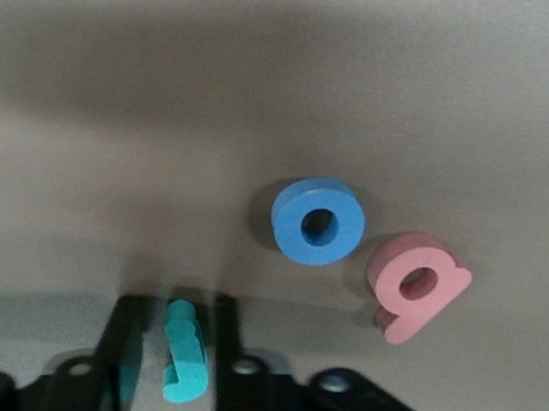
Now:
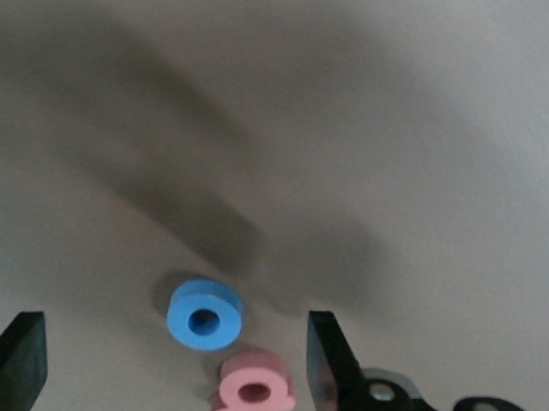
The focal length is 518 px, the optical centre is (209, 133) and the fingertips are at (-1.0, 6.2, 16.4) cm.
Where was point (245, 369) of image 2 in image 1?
[393, 262]
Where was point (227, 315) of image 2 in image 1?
[341, 205]
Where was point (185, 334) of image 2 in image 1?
[307, 252]
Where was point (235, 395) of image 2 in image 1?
[398, 298]
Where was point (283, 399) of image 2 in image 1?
[454, 275]
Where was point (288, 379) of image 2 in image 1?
[447, 250]
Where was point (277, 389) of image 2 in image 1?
[442, 266]
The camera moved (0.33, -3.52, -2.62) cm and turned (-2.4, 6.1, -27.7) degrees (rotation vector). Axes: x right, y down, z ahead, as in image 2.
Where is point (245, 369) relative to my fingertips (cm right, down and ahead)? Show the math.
Match in image 1: (393, 262)
Lens distortion: small
Without the rotation = (393, 262) rotated by (2.4, -6.1, 27.7) degrees = (261, 292)
Shift in y = 292 - 369 = -77 px
Pixels from centre = 292 - 133 = 159 px
Depth = (focal length × move down - pixels from centre × move ahead) / shift = (518 × (-3.52) - 159 × (-2.62)) / (-77) = (-1823.36 - (-416.58)) / (-77) = -1406.78 / (-77) = 18.3 cm
Right of the camera = (x - centre x) × depth / focal length = (245 - 209) × 18.3 / 518 = 1.3 cm
Down from the camera = (y - centre y) × depth / focal length = (369 - 133) × 18.3 / 518 = 8.3 cm
Offset = (right, down, depth) - fingertips = (1.3, 8.3, 18.3) - (-1.0, 6.2, 16.4) = (2.3, 2.1, 1.9) cm
Would the fingertips close on that exact spot? no
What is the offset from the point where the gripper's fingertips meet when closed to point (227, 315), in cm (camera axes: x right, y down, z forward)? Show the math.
Match in image 1: (341, 205)
Lens distortion: small
Without the rotation = (341, 205) rotated by (2.4, -6.1, 27.7) degrees = (243, 222)
Shift in y = 222 - 315 = -93 px
Pixels from centre = 222 - 133 = 89 px
Depth = (focal length × move down - pixels from centre × move ahead) / shift = (518 × (-3.52) - 89 × (-2.62)) / (-93) = (-1823.36 - (-233.18)) / (-93) = -1590.18 / (-93) = 17.1 cm
Right of the camera = (x - centre x) × depth / focal length = (227 - 209) × 17.1 / 518 = 0.6 cm
Down from the camera = (y - centre y) × depth / focal length = (315 - 133) × 17.1 / 518 = 6.0 cm
Offset = (right, down, depth) - fingertips = (0.6, 6.0, 17.1) - (-1.0, 6.2, 16.4) = (1.6, -0.2, 0.7) cm
Would the fingertips close on that exact spot? maybe
